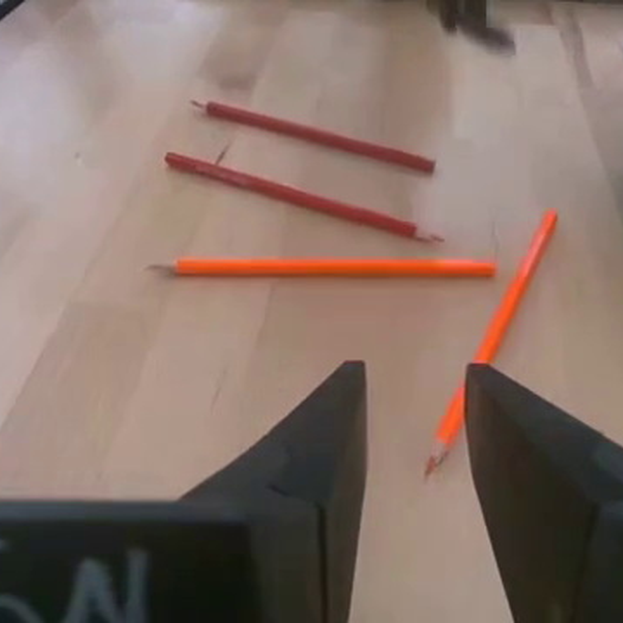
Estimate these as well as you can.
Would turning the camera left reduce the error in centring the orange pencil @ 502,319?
no

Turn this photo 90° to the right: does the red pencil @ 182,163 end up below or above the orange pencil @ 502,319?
above

